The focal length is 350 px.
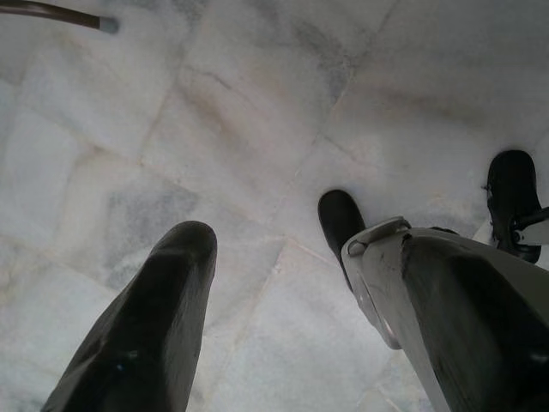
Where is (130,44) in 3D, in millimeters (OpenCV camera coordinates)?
(-271, -302, 640)

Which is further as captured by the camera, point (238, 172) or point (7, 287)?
point (7, 287)

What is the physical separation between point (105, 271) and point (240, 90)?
1.472ft

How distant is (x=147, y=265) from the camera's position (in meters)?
0.074

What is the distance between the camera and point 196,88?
0.635 meters

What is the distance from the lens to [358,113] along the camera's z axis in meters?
0.604

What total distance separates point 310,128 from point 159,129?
11.17 inches

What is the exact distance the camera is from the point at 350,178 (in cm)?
61.8

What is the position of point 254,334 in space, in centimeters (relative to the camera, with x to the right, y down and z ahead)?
(-4.3, 24.8, 66.9)

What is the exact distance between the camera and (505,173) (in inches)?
22.44

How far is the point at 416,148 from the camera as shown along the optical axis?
23.52 inches

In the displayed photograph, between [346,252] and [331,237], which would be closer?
[346,252]

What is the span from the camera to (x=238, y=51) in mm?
618

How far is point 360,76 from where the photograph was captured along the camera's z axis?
59.6cm

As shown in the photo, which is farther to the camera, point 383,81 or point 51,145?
point 51,145

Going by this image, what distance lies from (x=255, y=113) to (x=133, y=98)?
23.6 cm

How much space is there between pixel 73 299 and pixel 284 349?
0.447 metres

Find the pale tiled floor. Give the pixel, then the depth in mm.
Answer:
(256, 112), 626 mm
